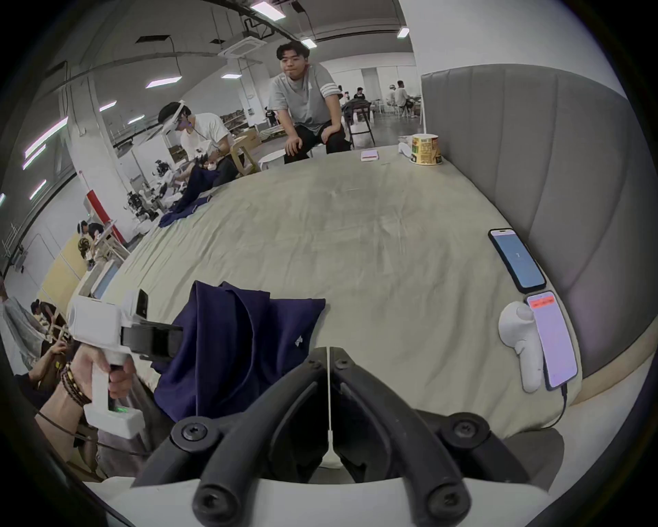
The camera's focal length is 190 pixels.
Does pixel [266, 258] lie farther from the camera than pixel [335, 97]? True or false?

false

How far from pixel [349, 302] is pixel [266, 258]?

Straight line: 229 mm.

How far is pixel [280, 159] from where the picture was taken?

Maybe 1365 mm.

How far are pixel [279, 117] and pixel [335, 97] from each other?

Roughly 409 mm.

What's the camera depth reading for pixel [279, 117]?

Close to 1072 mm.

